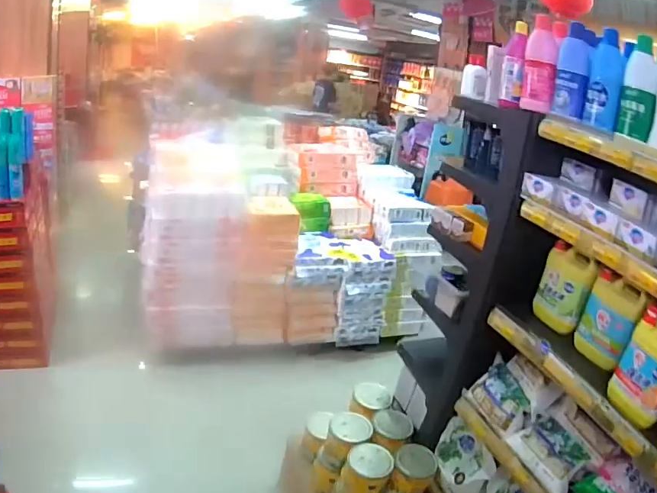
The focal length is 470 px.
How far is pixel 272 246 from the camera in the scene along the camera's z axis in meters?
2.279

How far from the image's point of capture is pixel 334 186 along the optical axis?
294.5 cm

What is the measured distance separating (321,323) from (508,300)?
1.515 metres

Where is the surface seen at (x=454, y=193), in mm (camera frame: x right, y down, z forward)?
(1469, -616, 5288)

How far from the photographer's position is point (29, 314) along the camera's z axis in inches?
75.88

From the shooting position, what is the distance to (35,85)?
9.837 feet

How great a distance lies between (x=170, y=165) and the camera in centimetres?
219.1

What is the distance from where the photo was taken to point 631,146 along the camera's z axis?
829 mm

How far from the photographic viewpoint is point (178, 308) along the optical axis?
2.148 m

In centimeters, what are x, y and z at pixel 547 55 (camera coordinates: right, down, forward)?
(56.3, -47.1, 101.2)

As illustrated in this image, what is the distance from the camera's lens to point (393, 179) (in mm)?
2974

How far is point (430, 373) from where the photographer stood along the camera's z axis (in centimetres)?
139.9

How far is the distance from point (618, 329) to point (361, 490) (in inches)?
36.47

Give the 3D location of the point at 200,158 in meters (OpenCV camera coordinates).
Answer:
(-0.635, -0.451, 2.270)
